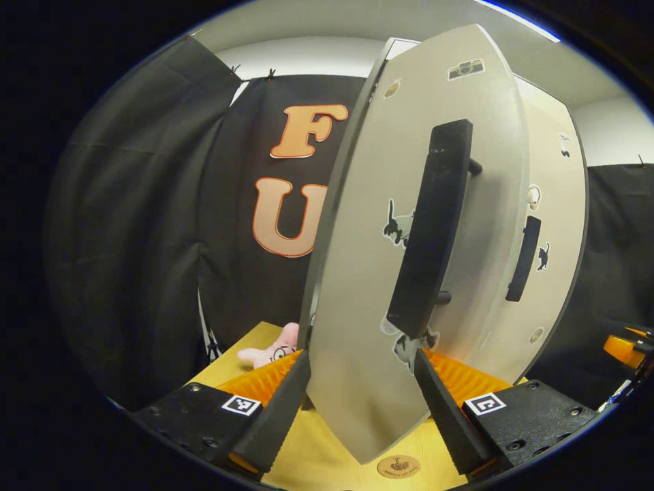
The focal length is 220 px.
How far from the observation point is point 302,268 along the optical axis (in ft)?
2.697

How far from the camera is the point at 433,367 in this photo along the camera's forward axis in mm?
101

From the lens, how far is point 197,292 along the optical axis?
80.8 cm

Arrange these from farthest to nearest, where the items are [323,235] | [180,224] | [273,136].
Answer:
[273,136] > [180,224] > [323,235]

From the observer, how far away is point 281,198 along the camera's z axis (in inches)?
31.69

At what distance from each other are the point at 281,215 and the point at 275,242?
117 millimetres

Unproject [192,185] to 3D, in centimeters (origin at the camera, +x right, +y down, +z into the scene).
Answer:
(-54.7, -26.3, 72.1)

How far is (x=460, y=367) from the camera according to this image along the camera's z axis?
93 mm

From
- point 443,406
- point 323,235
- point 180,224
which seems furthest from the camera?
point 180,224

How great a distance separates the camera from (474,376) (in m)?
0.078

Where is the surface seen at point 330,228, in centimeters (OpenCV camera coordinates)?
(0.4, -2.9, 32.2)

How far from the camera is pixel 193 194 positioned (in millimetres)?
732

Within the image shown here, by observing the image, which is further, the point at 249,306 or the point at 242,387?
the point at 249,306

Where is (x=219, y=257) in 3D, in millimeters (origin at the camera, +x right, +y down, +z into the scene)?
(-457, 53, 837)

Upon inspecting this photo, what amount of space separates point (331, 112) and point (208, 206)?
0.664 metres

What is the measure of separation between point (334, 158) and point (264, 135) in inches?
13.61

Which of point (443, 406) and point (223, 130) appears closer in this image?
point (443, 406)

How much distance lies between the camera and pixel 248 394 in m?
0.082

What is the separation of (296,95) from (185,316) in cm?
120.7

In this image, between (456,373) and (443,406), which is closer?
(443,406)

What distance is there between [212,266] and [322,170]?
2.051 feet

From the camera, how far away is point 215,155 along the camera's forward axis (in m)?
0.775

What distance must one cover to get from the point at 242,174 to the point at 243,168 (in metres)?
0.035
